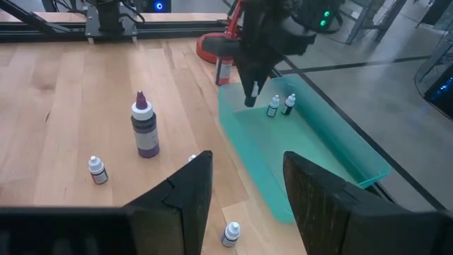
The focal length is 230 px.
In which lateral direction, left or right, does the translucent teal tray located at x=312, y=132 sit relative to the gripper? Answer: right
Relative to my gripper, is the small whitish bottle located at x=274, y=103 on the left or the right? Answer: right
Are the gripper fingertips closer than 17 cm to the purple bottle located at x=144, y=117? Reply YES or NO. Answer: NO
how far forward along the tool axis is the translucent teal tray relative to the finger tips
Use centimeters. Answer: 33.7 cm
What forward distance along the tool axis separates the fingertips from the small whitish bottle located at x=274, y=103? Use centimeters. Answer: 35.2 cm
